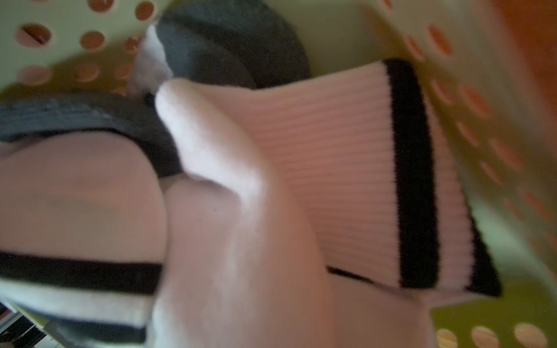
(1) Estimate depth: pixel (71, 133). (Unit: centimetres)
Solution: Pixel (71, 133) sits about 8.1 centimetres away.
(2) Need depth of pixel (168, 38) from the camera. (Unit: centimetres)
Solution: 9.5 centimetres from the camera.
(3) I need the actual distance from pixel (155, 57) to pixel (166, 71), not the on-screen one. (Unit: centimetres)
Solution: My estimate is 0.9 centimetres.
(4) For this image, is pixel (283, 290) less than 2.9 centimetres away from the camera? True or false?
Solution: false
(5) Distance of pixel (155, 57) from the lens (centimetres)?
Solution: I'd say 9.8 centimetres.
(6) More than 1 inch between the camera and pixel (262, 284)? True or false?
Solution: true
